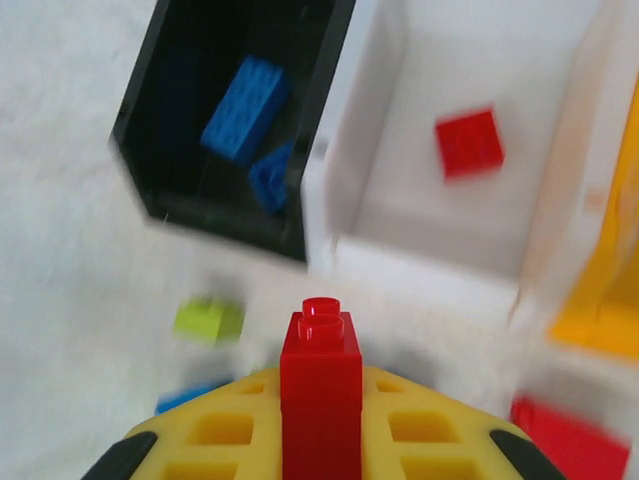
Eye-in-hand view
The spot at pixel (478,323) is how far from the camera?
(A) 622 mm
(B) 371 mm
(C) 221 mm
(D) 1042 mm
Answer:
C
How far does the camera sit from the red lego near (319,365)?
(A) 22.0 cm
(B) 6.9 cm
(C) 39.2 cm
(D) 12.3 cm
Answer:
B
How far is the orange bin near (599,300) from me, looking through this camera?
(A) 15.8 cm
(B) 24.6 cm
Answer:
A
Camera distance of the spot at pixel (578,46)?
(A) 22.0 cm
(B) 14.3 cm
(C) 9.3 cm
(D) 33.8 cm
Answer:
A
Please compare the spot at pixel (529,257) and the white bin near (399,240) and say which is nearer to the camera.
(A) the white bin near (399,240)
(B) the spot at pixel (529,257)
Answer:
B
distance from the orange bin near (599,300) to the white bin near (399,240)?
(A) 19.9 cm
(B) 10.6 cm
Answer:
B
